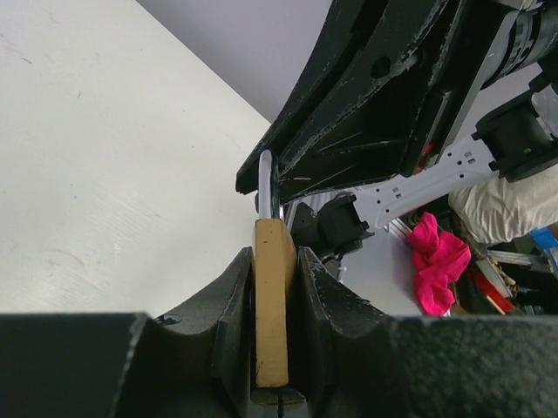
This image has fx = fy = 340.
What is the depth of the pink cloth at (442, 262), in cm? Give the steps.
Physical size ≈ 13.9 cm
Edge pixels: (415, 266), (470, 259)
Size in the image = √((470 − 415)² + (266 − 259)²) = 55 px
Depth = focal length × physical size / size in the image = 340 × 13.9 / 55 = 85.9 cm
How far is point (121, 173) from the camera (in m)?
0.456
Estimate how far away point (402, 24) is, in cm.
13.0
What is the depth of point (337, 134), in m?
0.161
